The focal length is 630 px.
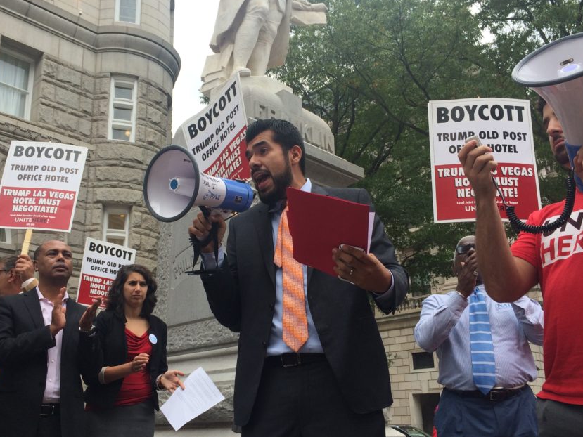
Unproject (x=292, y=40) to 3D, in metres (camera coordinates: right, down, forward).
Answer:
(0.01, -5.04, 17.84)

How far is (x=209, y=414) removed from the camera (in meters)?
4.47

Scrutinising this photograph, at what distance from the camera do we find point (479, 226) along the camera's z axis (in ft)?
6.66

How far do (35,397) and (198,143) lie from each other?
2061 millimetres

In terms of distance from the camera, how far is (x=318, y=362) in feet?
7.71

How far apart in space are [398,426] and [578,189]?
20030 mm

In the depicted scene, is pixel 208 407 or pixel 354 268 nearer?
pixel 354 268

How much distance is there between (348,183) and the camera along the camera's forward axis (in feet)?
20.7

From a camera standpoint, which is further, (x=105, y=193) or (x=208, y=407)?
(x=105, y=193)

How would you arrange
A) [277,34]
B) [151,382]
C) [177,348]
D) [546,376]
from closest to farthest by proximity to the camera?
1. [546,376]
2. [151,382]
3. [177,348]
4. [277,34]

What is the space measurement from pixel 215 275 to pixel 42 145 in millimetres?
3816

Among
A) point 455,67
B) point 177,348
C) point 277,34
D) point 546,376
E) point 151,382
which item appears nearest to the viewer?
point 546,376

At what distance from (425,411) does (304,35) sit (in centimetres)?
1882

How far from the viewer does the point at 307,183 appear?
2886 millimetres

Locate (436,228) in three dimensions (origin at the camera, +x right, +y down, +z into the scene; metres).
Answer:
(3.33, 0.24, 14.56)

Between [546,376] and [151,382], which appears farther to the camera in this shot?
[151,382]

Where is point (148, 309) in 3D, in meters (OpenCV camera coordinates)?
(-1.02, 0.65, 4.40)

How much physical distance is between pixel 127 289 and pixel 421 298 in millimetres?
24851

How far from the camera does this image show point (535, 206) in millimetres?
5058

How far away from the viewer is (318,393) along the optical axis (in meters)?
2.28

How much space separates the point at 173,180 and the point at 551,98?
1.49 meters

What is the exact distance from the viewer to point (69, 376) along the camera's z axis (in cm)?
359

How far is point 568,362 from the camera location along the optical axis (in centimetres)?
193
